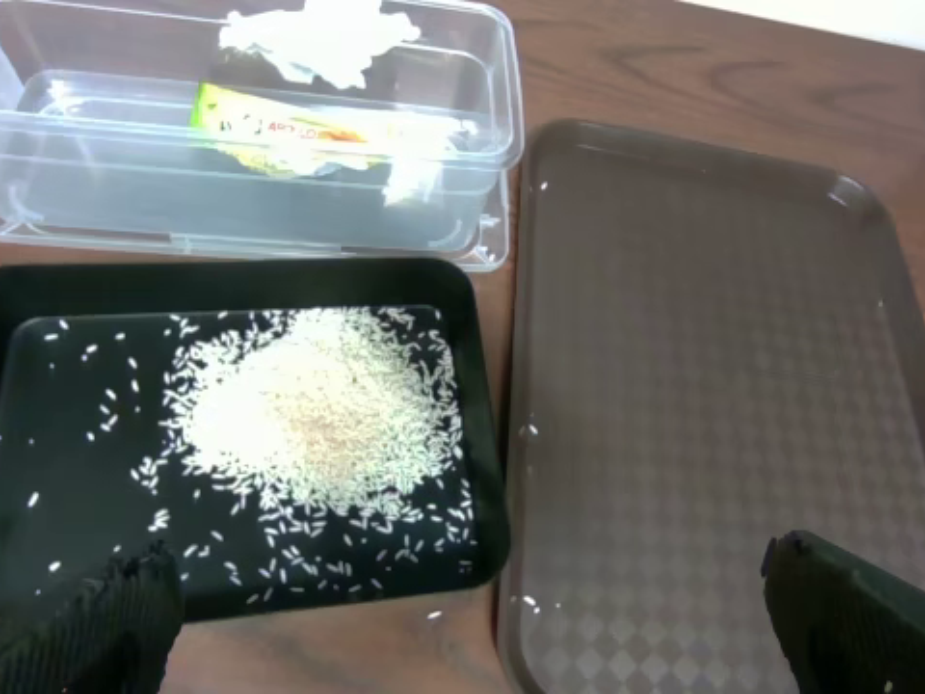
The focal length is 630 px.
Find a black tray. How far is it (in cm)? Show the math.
Location: (8, 415)
Endpoints: (152, 264), (195, 620)
Size in the image = √((195 - 152)² + (620 - 264)²) = 359 px
True size ≈ 18.8 cm
Distance from the camera = focal length · true size / size in the image = 630 · 18.8 / 359 = 33.0 cm
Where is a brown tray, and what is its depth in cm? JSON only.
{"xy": [731, 415], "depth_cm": 40.1}
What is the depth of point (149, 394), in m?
0.343
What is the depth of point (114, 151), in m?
0.317
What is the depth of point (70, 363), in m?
0.344
